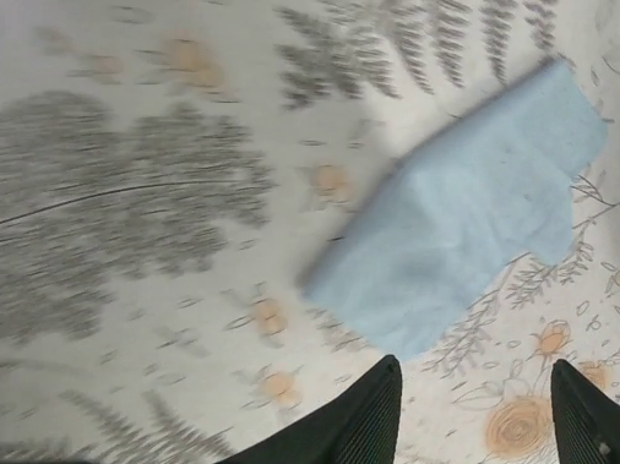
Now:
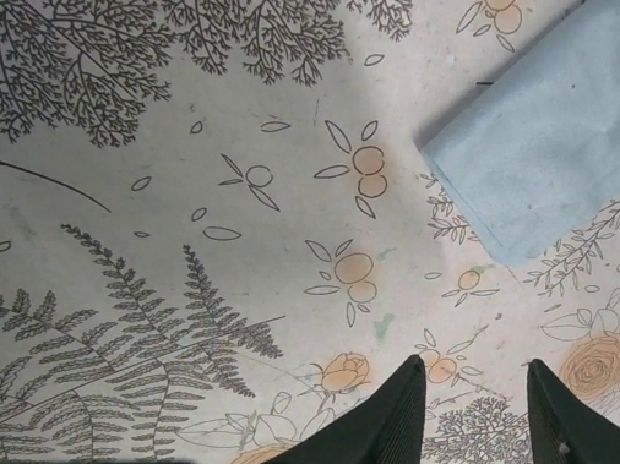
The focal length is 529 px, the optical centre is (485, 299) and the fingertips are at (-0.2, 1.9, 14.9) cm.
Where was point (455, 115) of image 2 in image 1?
[321, 265]
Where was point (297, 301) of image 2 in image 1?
[240, 415]
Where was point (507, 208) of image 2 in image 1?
[387, 319]
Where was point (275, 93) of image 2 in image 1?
[183, 282]
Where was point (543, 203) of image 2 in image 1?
[417, 310]
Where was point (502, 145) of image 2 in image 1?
[365, 276]
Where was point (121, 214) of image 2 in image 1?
[98, 379]
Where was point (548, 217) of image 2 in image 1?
[425, 319]
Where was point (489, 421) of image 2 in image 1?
out of view
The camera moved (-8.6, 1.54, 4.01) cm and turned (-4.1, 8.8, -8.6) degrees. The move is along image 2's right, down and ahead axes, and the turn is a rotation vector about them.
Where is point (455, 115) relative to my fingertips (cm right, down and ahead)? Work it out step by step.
In image 1: (321, 265)
Lens distortion: small
With the camera's turn undone = (321, 265) rotated by (4.1, -8.8, 8.6) degrees = (236, 191)
Parallax in x = 236 − 455 = -219 px
Pixels from centre = 236 − 485 = -249 px
Depth = (focal length × move right − pixels from centre × move ahead) / parallax = (529 × (-8.6) − (-249) × 4.01) / (-219) = (-4549.4 − (-998.49)) / (-219) = -3550.91 / (-219) = 16.2 cm
Right of the camera = (x − centre x) × depth / focal length = (455 − 485) × 16.2 / 529 = -0.9 cm
Down from the camera = (y − centre y) × depth / focal length = (115 − 299) × 16.2 / 529 = -5.6 cm
Offset = (right, down, depth) − fingertips = (-0.9, -5.6, 16.2) − (-0.2, 1.9, 14.9) = (-0.7, -7.5, 1.3) cm
Would the fingertips close on that exact spot? no
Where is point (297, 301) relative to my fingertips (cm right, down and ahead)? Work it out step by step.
In image 1: (240, 415)
Lens distortion: small
With the camera's turn undone = (240, 415) rotated by (4.1, -8.8, 8.6) degrees = (123, 338)
Parallax in x = 123 − 297 = -174 px
Pixels from centre = 123 − 485 = -362 px
Depth = (focal length × move right − pixels from centre × move ahead) / parallax = (529 × (-8.6) − (-362) × 4.01) / (-174) = (-4549.4 − (-1451.62)) / (-174) = -3097.78 / (-174) = 17.8 cm
Right of the camera = (x − centre x) × depth / focal length = (297 − 485) × 17.8 / 529 = -6.3 cm
Down from the camera = (y − centre y) × depth / focal length = (301 − 299) × 17.8 / 529 = 0.1 cm
Offset = (right, down, depth) − fingertips = (-6.3, 0.1, 17.8) − (-0.2, 1.9, 14.9) = (-6.1, -1.8, 2.9) cm
Would the fingertips close on that exact spot? no
